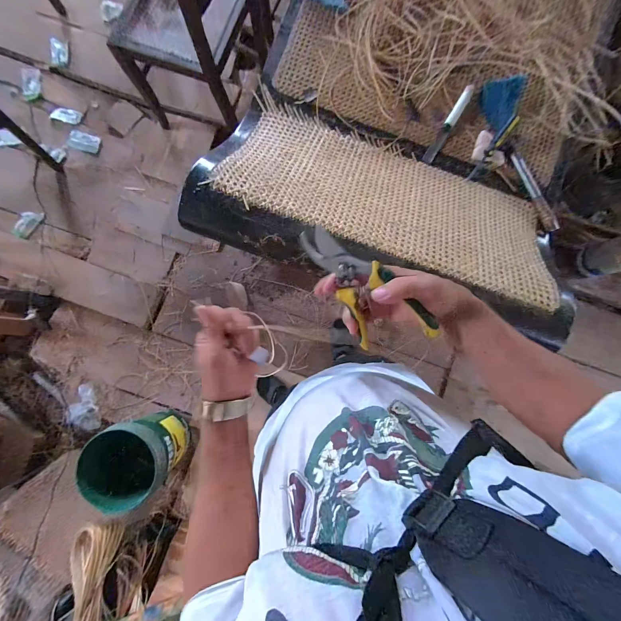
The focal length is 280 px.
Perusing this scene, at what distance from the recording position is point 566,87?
2.081 ft

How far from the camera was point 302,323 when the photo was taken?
54.05 inches

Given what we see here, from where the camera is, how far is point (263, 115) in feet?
2.110

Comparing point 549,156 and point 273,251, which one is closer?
point 273,251

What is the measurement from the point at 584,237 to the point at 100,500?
2325 mm

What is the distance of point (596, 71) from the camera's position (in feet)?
2.127

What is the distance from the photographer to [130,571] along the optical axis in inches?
40.77

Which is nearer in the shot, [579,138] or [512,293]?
[512,293]

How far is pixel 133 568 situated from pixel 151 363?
770 millimetres

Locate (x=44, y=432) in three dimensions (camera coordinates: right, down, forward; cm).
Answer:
(-124.1, 56.9, 130.3)

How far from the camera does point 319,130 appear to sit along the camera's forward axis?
2.118 feet

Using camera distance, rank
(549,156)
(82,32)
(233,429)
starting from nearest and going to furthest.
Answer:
(233,429) → (549,156) → (82,32)

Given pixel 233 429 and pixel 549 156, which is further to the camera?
pixel 549 156

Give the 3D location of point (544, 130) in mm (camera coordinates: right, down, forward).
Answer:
(556, -427, 665)

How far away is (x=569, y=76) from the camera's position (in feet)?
2.123

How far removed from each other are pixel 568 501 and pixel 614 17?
110.5cm

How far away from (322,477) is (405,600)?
0.126 m

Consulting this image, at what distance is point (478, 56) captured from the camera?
65.1 cm

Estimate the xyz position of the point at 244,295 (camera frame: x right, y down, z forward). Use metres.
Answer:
(-0.331, -0.076, 1.395)

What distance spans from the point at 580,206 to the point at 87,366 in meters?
2.438

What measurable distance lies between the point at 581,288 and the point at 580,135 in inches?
40.87

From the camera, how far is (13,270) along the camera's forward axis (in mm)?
1280

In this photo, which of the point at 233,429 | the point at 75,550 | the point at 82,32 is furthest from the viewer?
the point at 82,32
